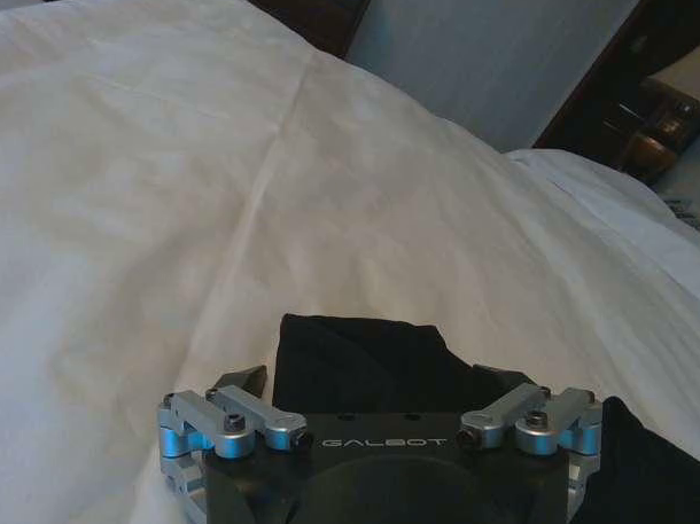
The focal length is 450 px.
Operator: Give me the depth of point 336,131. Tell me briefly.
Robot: Roughly 58.1 cm from the viewpoint.
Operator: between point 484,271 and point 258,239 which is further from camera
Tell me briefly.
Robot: Point 484,271 is farther.
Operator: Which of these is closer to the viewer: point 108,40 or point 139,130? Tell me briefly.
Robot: I'd say point 139,130.
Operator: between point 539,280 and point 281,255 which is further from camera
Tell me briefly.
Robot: That would be point 539,280.
